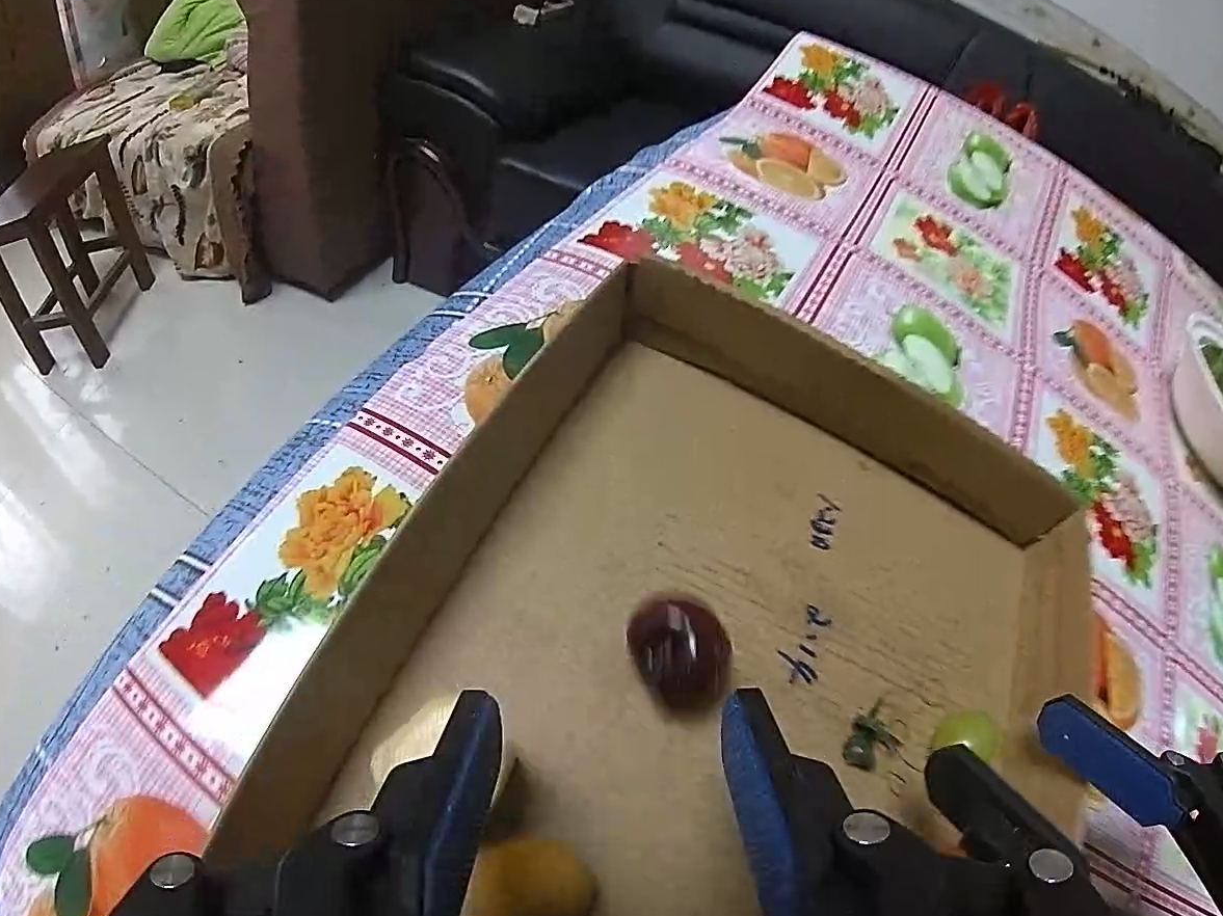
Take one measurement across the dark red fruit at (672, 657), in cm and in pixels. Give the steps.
Real size ≈ 2.6 cm
Endpoints: (637, 675), (727, 630)
Apparent size = sqrt((727 - 637)^2 + (675 - 630)^2) = 101 px
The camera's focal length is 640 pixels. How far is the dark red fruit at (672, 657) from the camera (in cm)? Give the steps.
Depth = focal length * real size / apparent size = 640 * 2.6 / 101 = 16.5 cm
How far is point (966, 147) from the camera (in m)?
0.359
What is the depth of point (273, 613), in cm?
17.2
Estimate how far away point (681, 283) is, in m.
0.217
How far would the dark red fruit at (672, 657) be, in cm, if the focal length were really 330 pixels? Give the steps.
Depth = focal length * real size / apparent size = 330 * 2.6 / 101 = 8.5 cm
